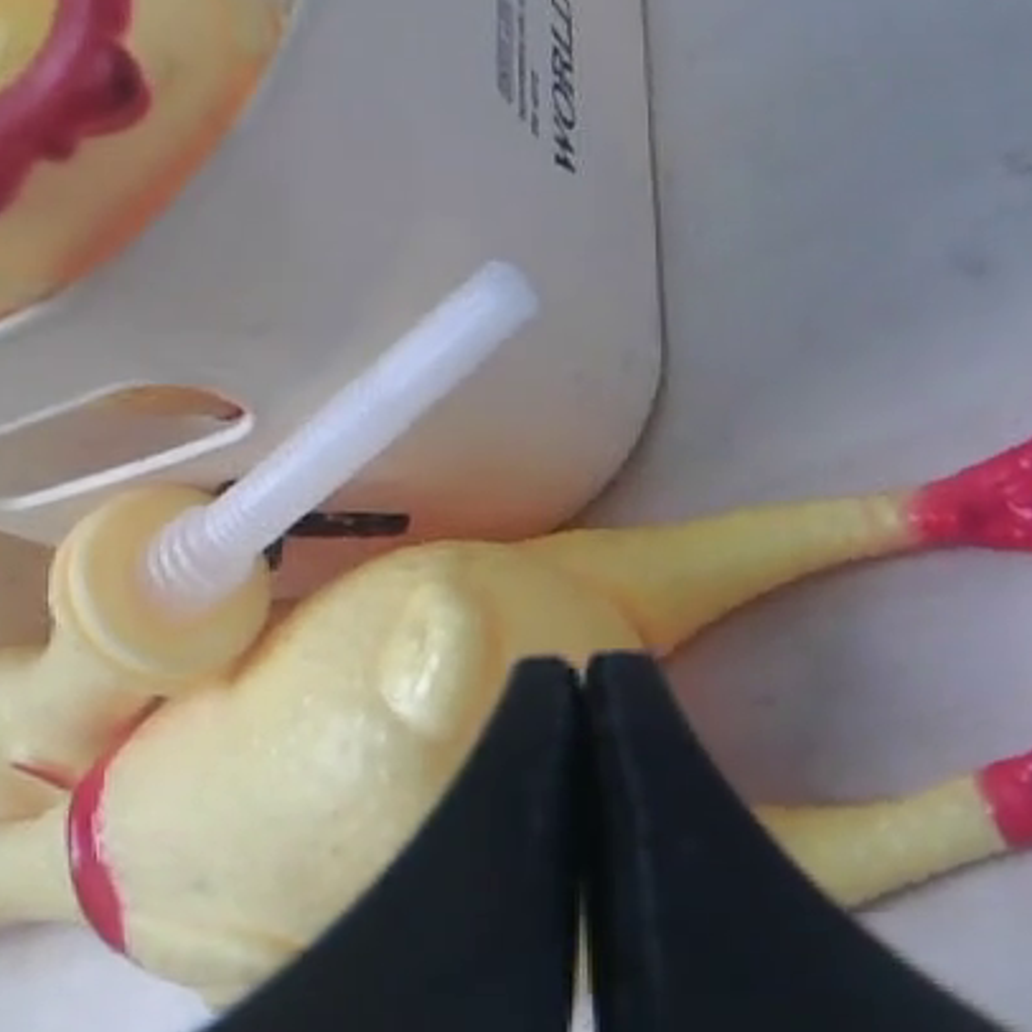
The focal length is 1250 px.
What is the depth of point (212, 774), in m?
0.237
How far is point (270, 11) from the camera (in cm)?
18.8
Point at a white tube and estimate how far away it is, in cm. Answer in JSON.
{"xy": [207, 552], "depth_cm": 22.9}
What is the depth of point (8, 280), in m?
0.179
